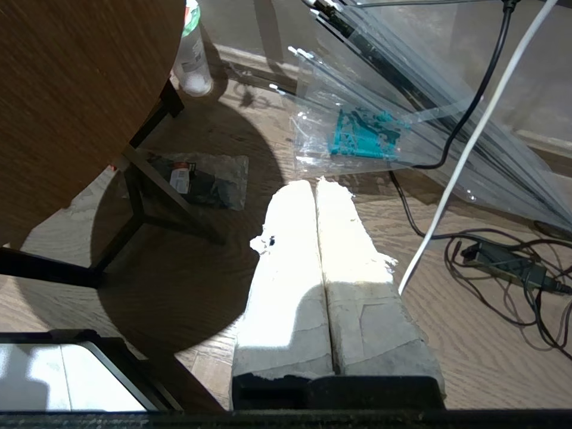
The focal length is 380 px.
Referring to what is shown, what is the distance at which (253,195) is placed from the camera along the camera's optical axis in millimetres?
701

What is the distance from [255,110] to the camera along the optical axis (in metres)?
0.740

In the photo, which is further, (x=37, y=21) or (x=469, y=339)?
(x=469, y=339)

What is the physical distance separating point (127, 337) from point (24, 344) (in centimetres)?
27.1

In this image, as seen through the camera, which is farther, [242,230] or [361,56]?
[242,230]

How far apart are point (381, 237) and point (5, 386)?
0.558 meters

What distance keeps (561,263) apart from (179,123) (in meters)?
0.739

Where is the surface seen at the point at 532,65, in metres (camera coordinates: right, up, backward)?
(0.323, 0.196, -0.504)

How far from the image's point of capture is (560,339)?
638mm

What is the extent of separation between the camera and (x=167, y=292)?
26.09 inches

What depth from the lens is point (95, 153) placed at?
0.230 meters

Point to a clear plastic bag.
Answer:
[373, 119]

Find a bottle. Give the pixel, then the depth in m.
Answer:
[192,59], 0.684 m

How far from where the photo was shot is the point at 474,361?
631mm

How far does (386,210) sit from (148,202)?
428mm

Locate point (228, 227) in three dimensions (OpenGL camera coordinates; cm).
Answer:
(-10.5, -2.3, -68.6)

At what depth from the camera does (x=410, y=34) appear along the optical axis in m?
0.494

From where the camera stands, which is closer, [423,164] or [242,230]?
[423,164]

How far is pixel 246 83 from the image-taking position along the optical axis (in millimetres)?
752
